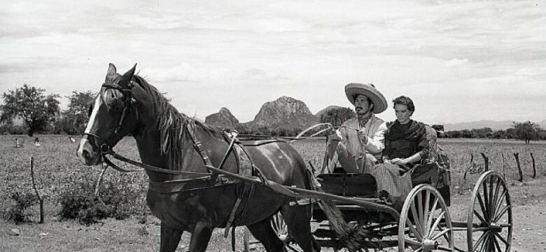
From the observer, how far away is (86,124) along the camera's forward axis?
5.16 metres

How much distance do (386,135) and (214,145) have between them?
9.28 ft

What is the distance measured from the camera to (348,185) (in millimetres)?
7051

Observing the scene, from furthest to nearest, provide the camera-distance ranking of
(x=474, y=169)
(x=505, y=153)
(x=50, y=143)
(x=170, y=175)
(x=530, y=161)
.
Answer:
(x=50, y=143) → (x=505, y=153) → (x=530, y=161) → (x=474, y=169) → (x=170, y=175)

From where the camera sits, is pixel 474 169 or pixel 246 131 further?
pixel 474 169

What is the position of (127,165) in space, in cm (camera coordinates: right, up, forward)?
(-524, -142, 2105)

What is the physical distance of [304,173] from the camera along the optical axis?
6996 mm

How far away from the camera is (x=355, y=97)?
782 centimetres

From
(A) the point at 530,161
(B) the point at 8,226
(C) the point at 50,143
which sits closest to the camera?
(B) the point at 8,226

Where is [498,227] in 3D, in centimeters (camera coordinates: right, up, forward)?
(306, -138, 797)

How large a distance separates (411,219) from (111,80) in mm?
4186

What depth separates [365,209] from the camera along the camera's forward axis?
7121mm

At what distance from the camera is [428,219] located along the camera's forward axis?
770cm

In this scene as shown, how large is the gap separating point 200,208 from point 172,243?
473 mm

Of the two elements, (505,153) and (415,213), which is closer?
(415,213)

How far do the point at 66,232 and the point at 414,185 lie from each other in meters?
6.32

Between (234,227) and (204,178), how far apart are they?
2.82ft

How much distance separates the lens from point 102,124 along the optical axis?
196 inches

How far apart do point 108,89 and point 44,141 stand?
5488 centimetres

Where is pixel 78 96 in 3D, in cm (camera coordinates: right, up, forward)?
(-215, 32, 648)

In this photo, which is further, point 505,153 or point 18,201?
point 505,153

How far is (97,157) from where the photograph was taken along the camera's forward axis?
4953 mm

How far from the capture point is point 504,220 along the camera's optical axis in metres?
12.1
